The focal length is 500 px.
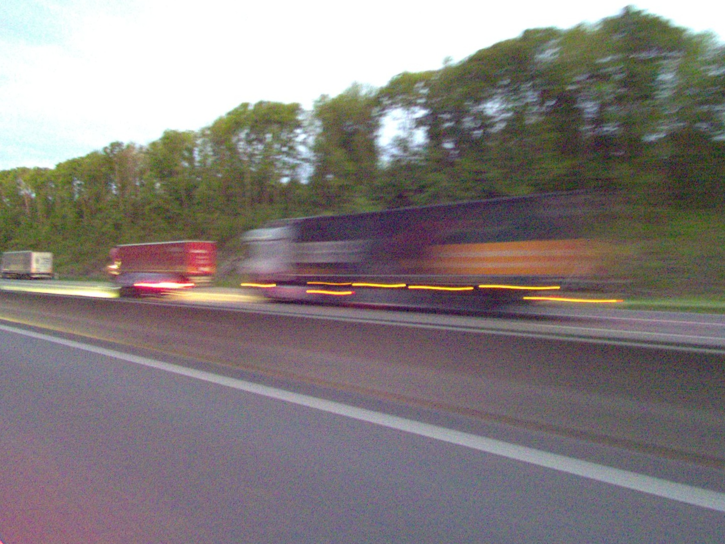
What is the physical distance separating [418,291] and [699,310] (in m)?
11.1

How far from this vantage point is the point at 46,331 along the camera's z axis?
39.6 feet

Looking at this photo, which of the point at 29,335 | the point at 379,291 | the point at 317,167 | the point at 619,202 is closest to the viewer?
the point at 29,335

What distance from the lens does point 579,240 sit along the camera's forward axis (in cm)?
1524

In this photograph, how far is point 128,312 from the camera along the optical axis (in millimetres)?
10068

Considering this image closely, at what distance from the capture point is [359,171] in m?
77.2

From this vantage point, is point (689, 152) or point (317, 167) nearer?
point (689, 152)

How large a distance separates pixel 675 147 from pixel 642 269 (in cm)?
5019

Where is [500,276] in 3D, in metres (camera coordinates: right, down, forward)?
(4.66, 0.14, 16.85)

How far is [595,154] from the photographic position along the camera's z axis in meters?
58.9

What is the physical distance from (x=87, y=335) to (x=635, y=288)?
1458cm

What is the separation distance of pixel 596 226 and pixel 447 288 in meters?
5.63

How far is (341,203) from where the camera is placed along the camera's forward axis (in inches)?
2994

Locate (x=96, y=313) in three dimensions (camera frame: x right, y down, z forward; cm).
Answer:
(-592, 89, 1104)

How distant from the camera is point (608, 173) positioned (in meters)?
54.8

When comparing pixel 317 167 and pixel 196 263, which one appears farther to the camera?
pixel 317 167

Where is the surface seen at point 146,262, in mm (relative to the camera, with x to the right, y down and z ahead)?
(-20711, -881, 47647)

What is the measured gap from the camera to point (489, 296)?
17280 millimetres

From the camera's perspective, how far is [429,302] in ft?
61.4

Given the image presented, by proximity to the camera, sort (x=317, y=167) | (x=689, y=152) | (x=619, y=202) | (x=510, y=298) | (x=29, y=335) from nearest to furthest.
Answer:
(x=29, y=335) < (x=619, y=202) < (x=510, y=298) < (x=689, y=152) < (x=317, y=167)

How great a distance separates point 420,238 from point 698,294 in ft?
48.0

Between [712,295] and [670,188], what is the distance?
117 feet
